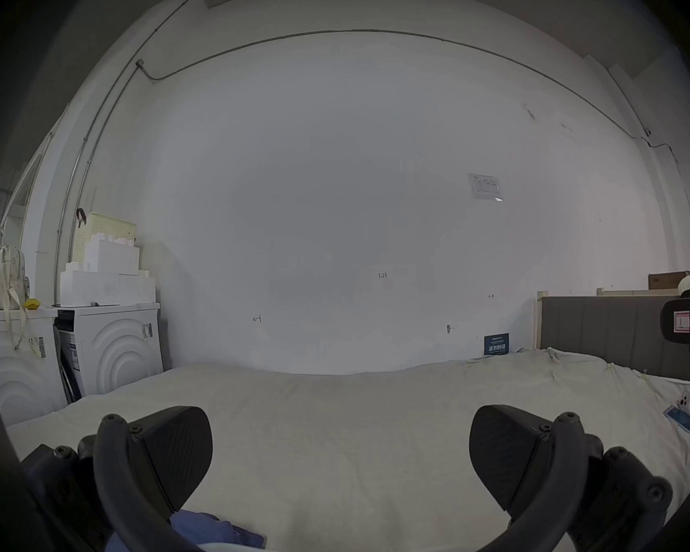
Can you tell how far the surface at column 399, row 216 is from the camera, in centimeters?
roughly 117.3 centimeters
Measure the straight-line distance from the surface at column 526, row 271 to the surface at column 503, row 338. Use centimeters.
roughly 42.7 centimeters
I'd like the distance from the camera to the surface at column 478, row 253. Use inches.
roughly 45.4 inches
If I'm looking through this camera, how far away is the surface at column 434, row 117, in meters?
roughly 1.225 meters
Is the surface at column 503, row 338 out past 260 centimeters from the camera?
no
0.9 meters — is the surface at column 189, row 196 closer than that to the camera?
no
